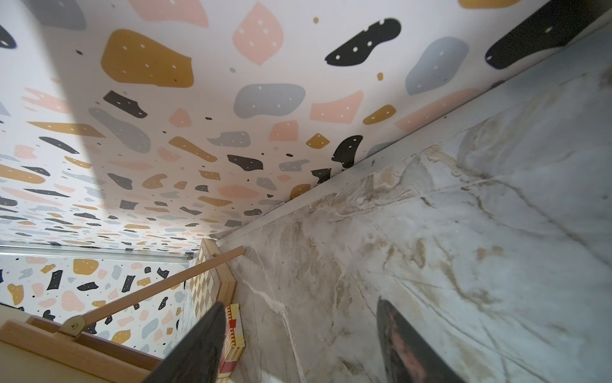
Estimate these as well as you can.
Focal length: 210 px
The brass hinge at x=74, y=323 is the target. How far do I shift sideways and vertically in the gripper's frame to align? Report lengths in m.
It's 0.264 m left and 0.152 m down in the gripper's frame.

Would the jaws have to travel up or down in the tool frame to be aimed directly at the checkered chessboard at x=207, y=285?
It's down in the gripper's frame.

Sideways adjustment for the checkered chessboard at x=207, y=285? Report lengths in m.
0.193 m left.

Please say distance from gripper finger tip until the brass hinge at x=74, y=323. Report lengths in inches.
That's about 12.6 in.

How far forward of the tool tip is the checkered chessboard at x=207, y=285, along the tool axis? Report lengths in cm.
Close to 24.5 cm.

